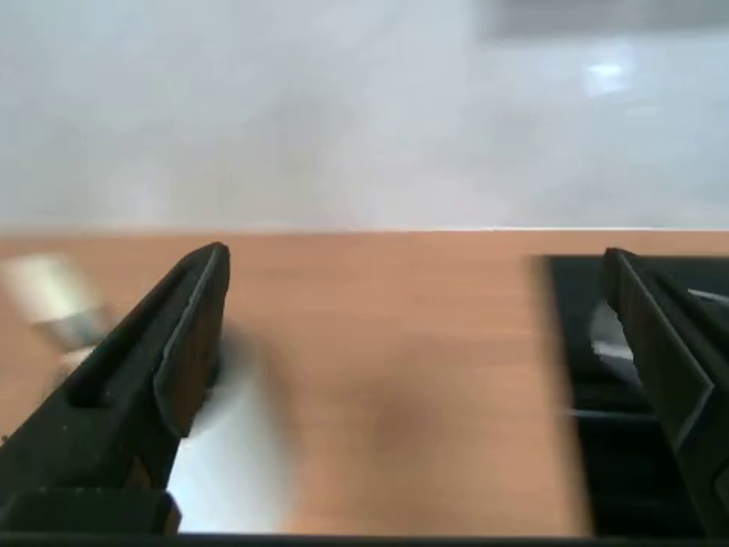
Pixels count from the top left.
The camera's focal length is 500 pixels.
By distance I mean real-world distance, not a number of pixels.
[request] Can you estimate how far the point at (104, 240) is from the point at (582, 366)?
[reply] 88.9cm
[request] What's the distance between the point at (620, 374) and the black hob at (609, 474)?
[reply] 14.0cm
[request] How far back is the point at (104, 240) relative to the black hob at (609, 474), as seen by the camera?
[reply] 49.4cm
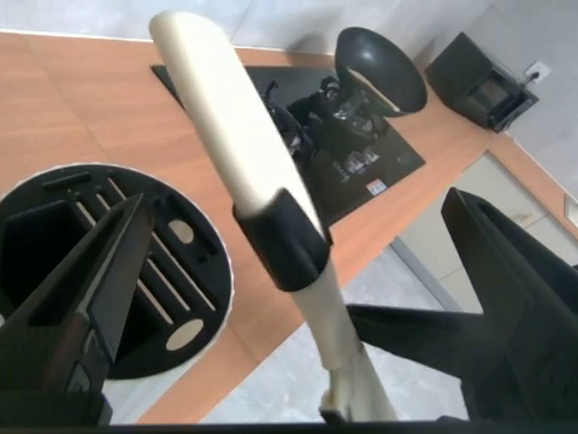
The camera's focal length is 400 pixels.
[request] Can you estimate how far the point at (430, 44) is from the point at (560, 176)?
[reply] 82.9cm
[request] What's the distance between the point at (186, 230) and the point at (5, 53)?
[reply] 48.7cm
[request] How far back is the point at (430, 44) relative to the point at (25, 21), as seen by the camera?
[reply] 103.7cm
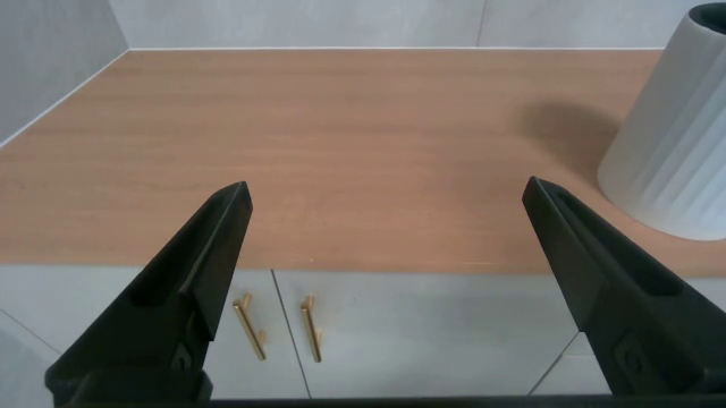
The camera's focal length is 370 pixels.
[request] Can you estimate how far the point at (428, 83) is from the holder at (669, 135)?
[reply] 41.2cm
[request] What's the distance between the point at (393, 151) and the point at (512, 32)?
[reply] 50.8cm
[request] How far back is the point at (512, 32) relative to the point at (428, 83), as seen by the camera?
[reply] 11.3cm
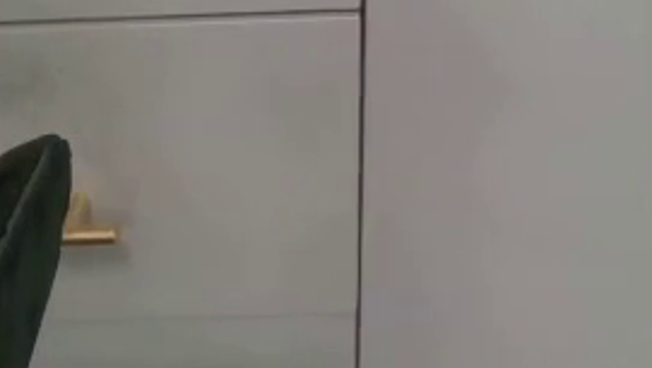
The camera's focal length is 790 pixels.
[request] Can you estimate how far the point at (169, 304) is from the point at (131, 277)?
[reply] 3.8cm
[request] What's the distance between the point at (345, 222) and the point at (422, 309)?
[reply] 11.0cm
